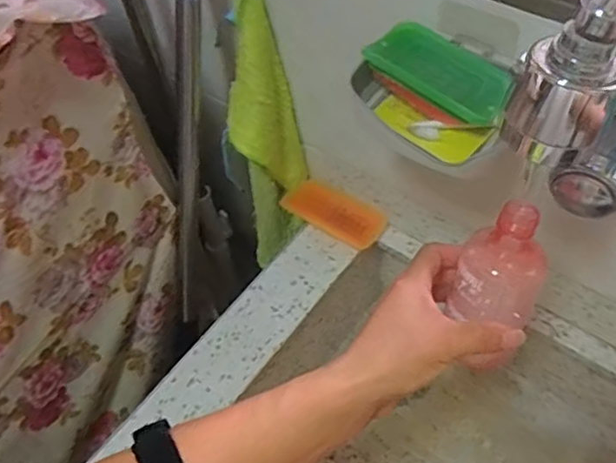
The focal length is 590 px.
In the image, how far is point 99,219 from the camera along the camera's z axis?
2.065 feet

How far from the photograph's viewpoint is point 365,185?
0.711 m

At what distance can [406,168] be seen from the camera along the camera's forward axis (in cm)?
63.8

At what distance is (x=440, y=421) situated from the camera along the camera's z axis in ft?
2.544

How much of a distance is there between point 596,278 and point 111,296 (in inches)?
20.86

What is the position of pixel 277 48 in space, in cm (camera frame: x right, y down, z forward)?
(-3.1, -19.2, 61.0)

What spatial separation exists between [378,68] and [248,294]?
335 millimetres

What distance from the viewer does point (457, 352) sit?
1.189 ft

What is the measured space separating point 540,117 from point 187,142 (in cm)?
46.9

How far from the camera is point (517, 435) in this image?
2.444 ft

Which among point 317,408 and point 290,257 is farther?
point 290,257

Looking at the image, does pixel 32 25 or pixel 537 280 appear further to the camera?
pixel 32 25

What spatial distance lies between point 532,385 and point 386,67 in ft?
1.687

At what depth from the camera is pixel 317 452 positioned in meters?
0.349

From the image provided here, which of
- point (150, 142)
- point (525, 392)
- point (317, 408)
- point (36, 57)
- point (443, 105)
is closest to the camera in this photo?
point (317, 408)

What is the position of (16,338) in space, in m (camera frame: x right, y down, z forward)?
(-0.294, 0.107, 0.611)

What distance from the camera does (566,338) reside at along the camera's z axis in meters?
0.615

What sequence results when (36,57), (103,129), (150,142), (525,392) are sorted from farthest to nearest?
(525,392) → (150,142) → (103,129) → (36,57)

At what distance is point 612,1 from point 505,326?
203 mm

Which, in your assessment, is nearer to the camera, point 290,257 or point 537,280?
point 537,280

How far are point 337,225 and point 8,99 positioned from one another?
1.260ft

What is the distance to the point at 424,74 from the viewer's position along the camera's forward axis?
1.451 ft

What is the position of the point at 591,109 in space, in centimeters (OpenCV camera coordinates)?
(13.5, -5.8, 27.0)
